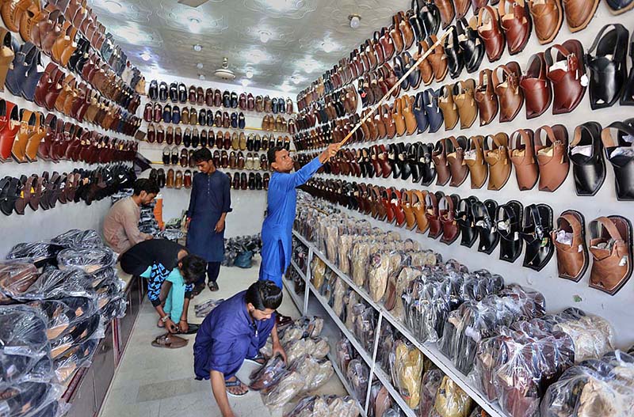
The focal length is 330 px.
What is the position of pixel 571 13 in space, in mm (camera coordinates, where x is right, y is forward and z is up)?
(1212, 1559, 931)

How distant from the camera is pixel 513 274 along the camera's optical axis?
190 cm

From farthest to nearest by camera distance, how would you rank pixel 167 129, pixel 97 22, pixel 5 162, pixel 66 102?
pixel 167 129 → pixel 97 22 → pixel 66 102 → pixel 5 162

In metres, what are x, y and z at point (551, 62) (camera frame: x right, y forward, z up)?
(1.17, 1.63, 0.73)

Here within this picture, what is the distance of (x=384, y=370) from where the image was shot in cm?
208

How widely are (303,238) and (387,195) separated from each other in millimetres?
1267

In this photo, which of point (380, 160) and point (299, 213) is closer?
point (380, 160)

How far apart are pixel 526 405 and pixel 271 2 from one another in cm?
362

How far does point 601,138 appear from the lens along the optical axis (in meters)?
1.43

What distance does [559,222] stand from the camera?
1.62m

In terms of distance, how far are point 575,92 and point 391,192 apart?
166 centimetres

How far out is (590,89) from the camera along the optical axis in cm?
149

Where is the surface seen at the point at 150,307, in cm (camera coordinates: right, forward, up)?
(-202, 397, -120)

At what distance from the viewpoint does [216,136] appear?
6473 millimetres

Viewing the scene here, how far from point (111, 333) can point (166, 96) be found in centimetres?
491

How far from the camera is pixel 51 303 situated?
1688 millimetres

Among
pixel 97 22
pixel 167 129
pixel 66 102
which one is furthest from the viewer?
pixel 167 129

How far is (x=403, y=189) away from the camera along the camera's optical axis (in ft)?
9.62

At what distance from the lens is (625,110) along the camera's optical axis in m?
1.38

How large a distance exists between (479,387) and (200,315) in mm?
3244

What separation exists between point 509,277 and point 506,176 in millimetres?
590

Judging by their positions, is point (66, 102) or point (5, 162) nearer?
point (5, 162)

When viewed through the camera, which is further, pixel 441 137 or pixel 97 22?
pixel 97 22
